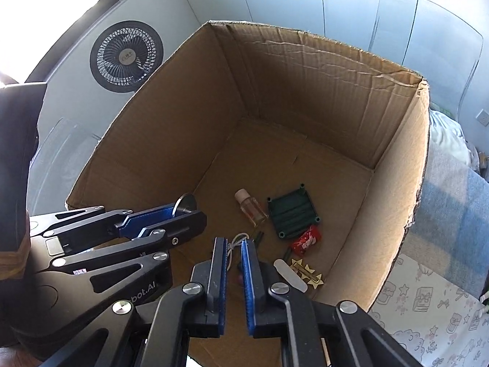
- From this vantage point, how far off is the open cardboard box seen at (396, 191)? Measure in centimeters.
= 14.9
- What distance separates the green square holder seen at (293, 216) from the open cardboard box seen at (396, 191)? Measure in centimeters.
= 18.2
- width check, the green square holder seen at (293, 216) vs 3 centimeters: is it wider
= yes
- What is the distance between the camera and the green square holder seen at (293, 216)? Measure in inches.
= 12.6
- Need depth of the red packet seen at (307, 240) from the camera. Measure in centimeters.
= 29.4
